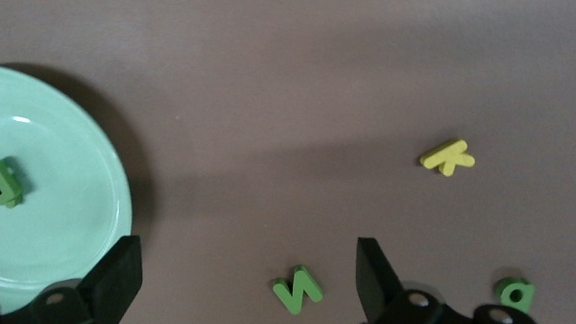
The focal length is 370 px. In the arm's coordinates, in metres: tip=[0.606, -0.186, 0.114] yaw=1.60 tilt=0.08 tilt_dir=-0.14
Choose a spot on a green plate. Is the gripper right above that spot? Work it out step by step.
Green plate: pixel (41, 242)
Going straight down, the gripper lands at: (260, 174)
Error right in the picture ≈ -0.176 m
Error up in the picture ≈ -0.054 m
Picture right, in the arm's axes = (cos(yaw), sin(yaw)) = (cos(1.60), sin(1.60)) = (-0.029, 1.000)
Picture up, in the arm's axes = (-sin(yaw), cos(yaw)) = (-1.000, -0.029)
Move = error right * picture right + error up * picture up = -0.176 * (-0.029, 1.000) + (-0.054) * (-1.000, -0.029) = (0.059, -0.174) m
New position = tip + move = (0.606, -0.186) + (0.059, -0.174) = (0.665, -0.360) m
Length of the move = sqrt(0.059^2 + (-0.174)^2) = 0.184 m
Lined up (within 0.02 m)? 0.184 >= 0.02, so no
